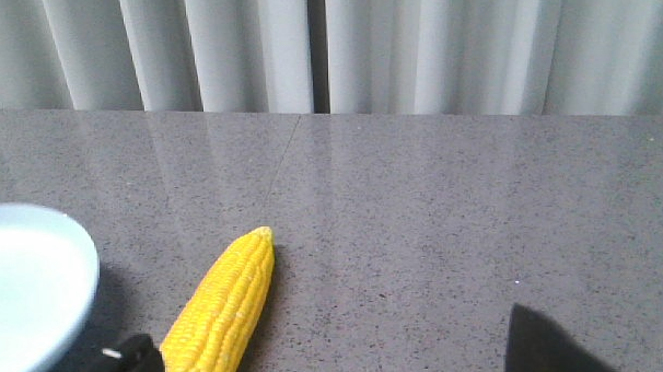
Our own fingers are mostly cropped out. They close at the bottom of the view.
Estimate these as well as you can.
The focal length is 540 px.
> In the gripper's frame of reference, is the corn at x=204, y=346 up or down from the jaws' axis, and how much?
The TCP, moving up or down in the end effector's frame to center on the corn at x=204, y=346, needs to go 109 mm down.
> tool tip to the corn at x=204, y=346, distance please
Measured at the fingertips, my distance to the corn at x=204, y=346 is 218 mm.
